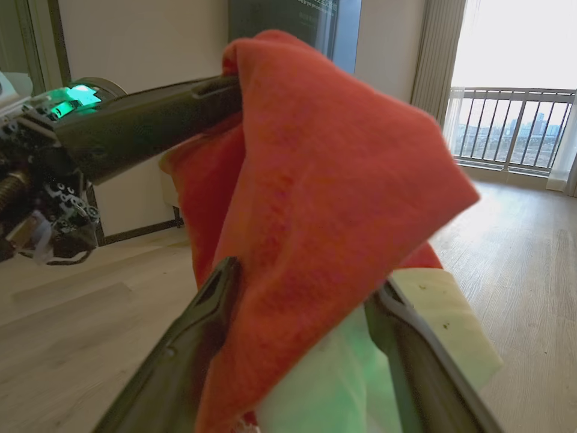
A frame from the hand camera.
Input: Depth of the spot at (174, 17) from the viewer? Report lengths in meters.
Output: 1.361 meters
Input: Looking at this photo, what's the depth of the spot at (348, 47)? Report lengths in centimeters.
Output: 220.7 centimeters
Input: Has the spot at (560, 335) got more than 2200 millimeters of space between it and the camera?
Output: no
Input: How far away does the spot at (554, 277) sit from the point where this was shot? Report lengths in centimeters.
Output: 123.5 centimeters
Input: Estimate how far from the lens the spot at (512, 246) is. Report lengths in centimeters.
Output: 152.5 centimeters
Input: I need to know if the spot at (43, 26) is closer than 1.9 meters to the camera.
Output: yes
